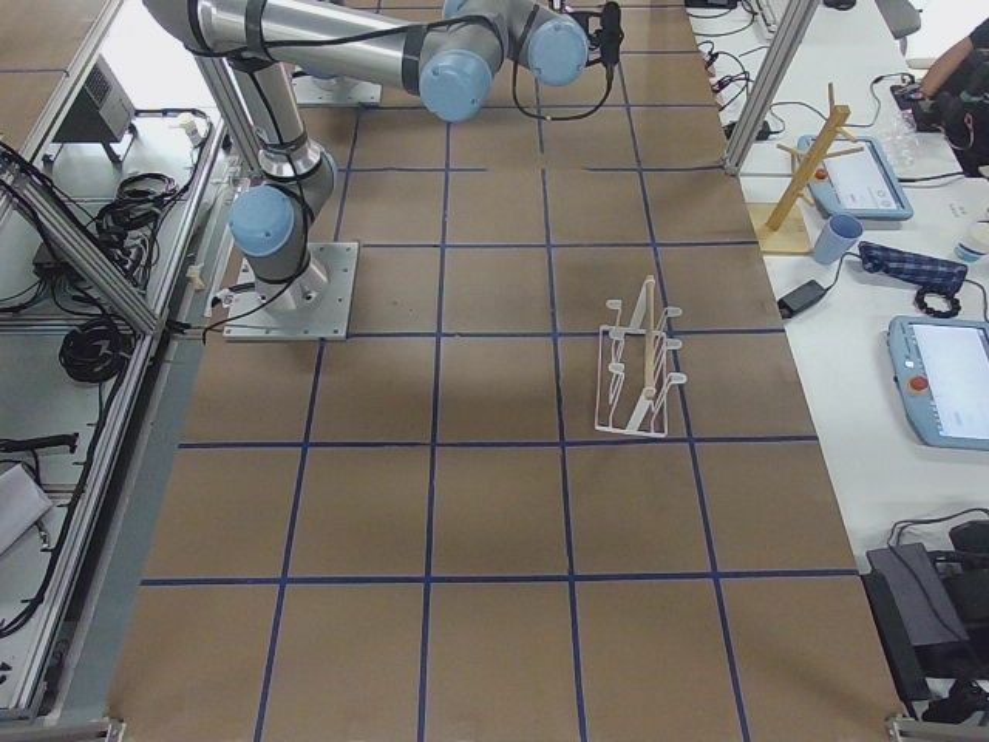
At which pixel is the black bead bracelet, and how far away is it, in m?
(920, 296), 1.308 m
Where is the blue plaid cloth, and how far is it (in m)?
(923, 274), 1.308 m
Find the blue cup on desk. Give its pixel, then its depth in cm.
(839, 232), 129.8 cm
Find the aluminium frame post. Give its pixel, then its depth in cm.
(791, 30), 110.3 cm
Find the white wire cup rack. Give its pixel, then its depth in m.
(632, 381), 1.118 m
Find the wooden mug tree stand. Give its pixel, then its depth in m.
(784, 228), 1.401 m
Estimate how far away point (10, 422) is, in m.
1.79
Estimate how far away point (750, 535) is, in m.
0.97
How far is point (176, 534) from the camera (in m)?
0.98
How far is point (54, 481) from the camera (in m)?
1.70
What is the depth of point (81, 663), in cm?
160.7
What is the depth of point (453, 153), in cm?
144.9
